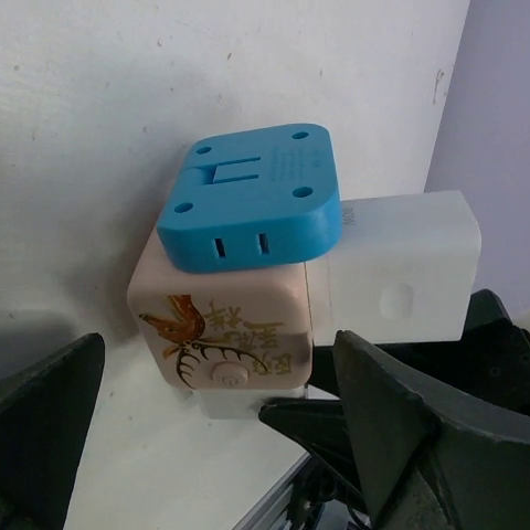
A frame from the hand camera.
If a person nudged the white block near (394, 282) into line with the gripper, toward which side of the image would they nudge it?
=> Left
For the white block near (394, 282), the stationary target, which direction must the blue adapter near (254, 198) be moved horizontally in the image?
=> Right
Locate the beige socket cube near (222, 330) first; is the white block near (394, 282) on its left or right side in the image?
=> Right
Down or up in the picture: which way must the white block near (394, 282) go to end up at the blue adapter near (254, 198)?
=> Up
As seen in the frame, should the beige socket cube near (222, 330) be carried up or down to reach the blue adapter near (254, 198)?
=> Up
Would going 30 millimeters forward leave the gripper's fingertips short of the blue adapter near (254, 198)? (yes/no)
=> No
